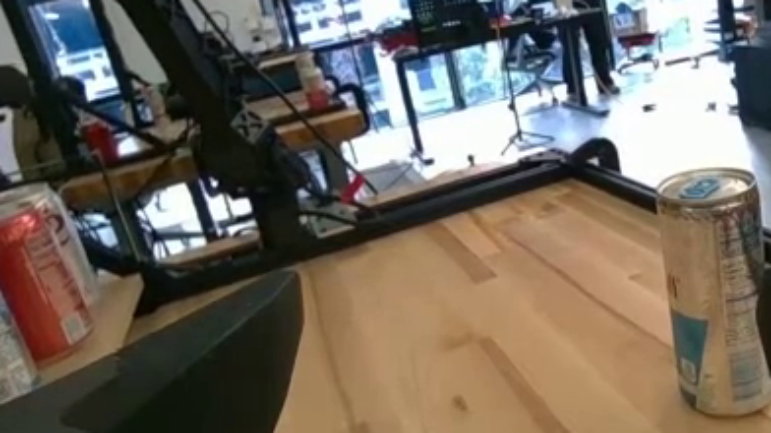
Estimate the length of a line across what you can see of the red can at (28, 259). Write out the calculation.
Real size ≈ 12.5 cm
Opposite edges: (3, 205), (69, 349)
Size in the image = √((69 − 3)² + (349 − 205)²) = 158 px
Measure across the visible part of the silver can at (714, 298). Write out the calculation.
Real size ≈ 13.9 cm
Opposite edges: (706, 169), (722, 415)
Size in the image = √((722 − 706)² + (415 − 169)²) = 247 px
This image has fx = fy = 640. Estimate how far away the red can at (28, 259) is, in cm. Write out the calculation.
Distance from the camera = focal length × real size ÷ size in the image = 640 × 12.5 ÷ 158 = 50.6 cm
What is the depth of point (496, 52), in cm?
417.9
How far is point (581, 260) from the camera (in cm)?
60.2
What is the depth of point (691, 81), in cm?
438.7
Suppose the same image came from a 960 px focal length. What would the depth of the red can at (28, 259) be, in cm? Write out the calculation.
Distance from the camera = focal length × real size ÷ size in the image = 960 × 12.5 ÷ 158 = 75.9 cm
